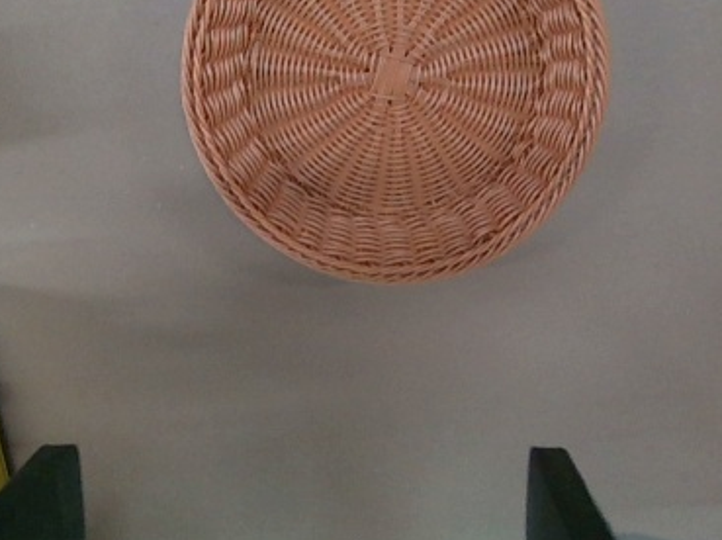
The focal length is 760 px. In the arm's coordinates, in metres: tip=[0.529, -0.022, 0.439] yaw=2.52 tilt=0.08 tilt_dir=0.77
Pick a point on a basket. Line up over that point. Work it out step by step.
Basket: pixel (396, 65)
Going straight down, the gripper lands at: (355, 148)
Gap right in the image ~ 0.030 m
Gap up in the image ~ 0.062 m
Image right, in the arm's axes = (cos(yaw), sin(yaw)) = (cos(2.52), sin(2.52)) = (-0.813, 0.582)
Image up, in the arm's axes = (-sin(yaw), cos(yaw)) = (-0.582, -0.813)
Move = gap right * image right + gap up * image up = 0.030 * (-0.813, 0.582) + 0.062 * (-0.582, -0.813) = (-0.060, -0.033) m
New position = tip + move = (0.529, -0.022) + (-0.060, -0.033) = (0.469, -0.055) m
Length of the move = sqrt((-0.060)**2 + (-0.033)**2) = 0.068 m
Lined up before the move (within 0.02 m)? 0.068 >= 0.02, so no
